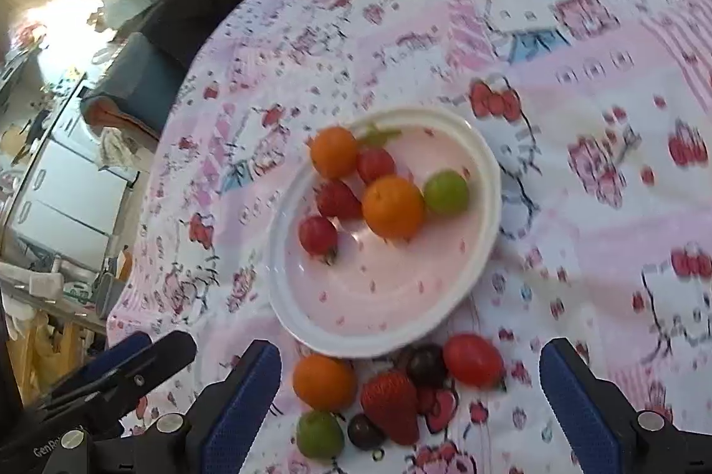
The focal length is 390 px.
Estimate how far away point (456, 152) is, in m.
0.273
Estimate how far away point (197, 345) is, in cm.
31.6
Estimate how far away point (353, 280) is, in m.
0.289
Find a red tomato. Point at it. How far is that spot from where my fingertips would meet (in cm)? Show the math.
Where the fingertips would meet: pixel (413, 347), depth ≈ 12.9 cm
Red tomato: pixel (474, 359), depth ≈ 19.8 cm
Ahead = object depth − fingertip depth = 19.8 − 12.9 = 6.9 cm
Right of the fingertips ≈ 3.3 cm
Down from the fingertips ≈ 2.6 cm
Total distance = √(ahead² + right² + down²) = √(6.9² + 3.3² + 2.6²) = 8.1 cm
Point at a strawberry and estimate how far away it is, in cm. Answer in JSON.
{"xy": [391, 404], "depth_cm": 20.4}
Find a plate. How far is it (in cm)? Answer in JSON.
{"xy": [363, 326], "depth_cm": 25.7}
